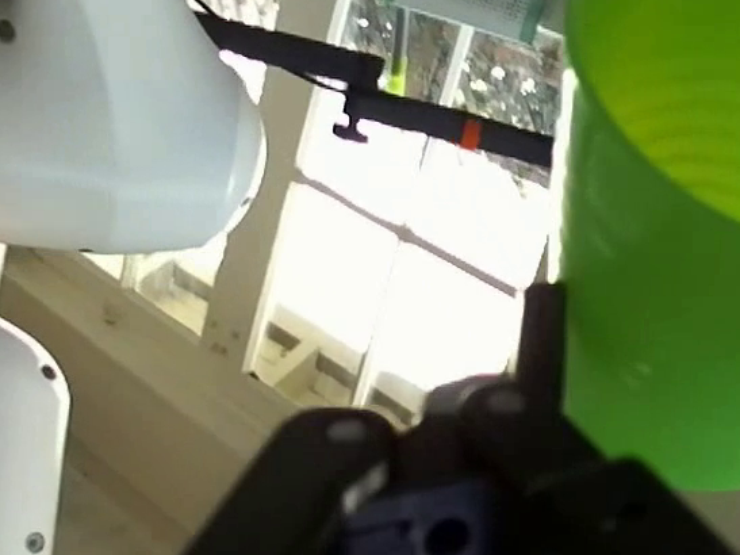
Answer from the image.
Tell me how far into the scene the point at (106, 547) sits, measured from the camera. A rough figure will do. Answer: 2.2 m
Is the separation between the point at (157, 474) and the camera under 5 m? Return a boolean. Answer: true
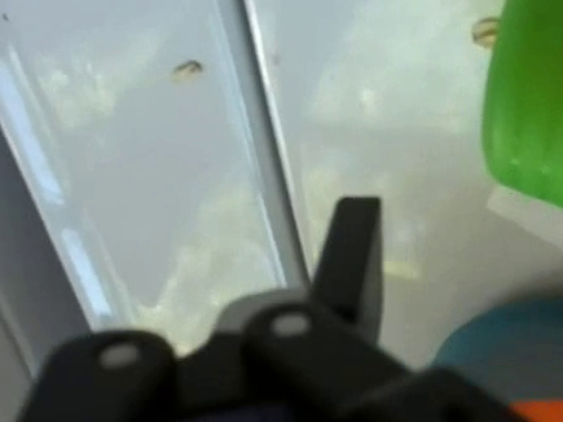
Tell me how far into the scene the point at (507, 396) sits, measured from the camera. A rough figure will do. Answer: 0.3 m
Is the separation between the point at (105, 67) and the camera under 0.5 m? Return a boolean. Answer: true
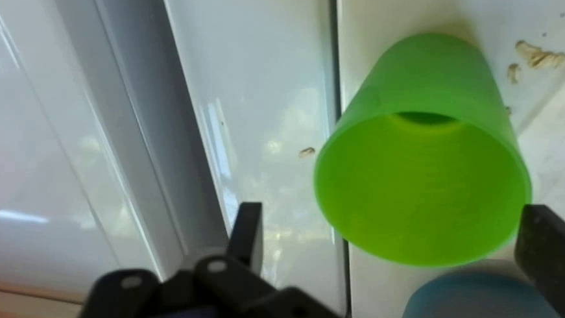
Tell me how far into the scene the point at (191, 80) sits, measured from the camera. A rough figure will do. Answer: 0.3 m
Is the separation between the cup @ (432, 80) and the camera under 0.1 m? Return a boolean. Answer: false
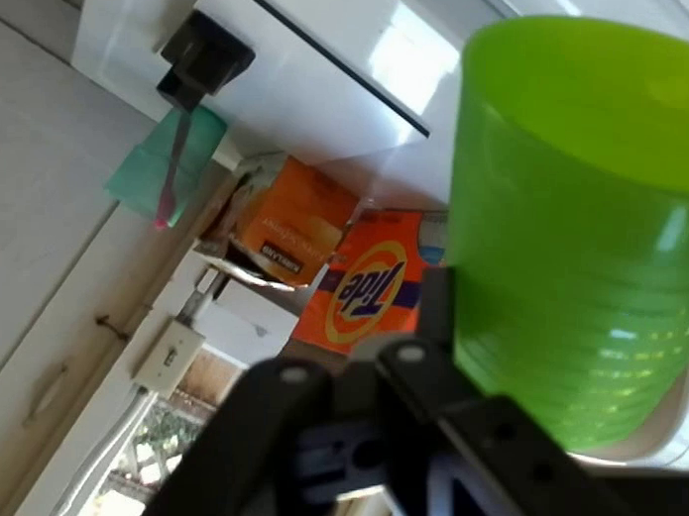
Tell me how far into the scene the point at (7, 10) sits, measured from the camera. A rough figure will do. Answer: 1.2 m
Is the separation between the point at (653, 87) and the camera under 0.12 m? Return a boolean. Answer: false
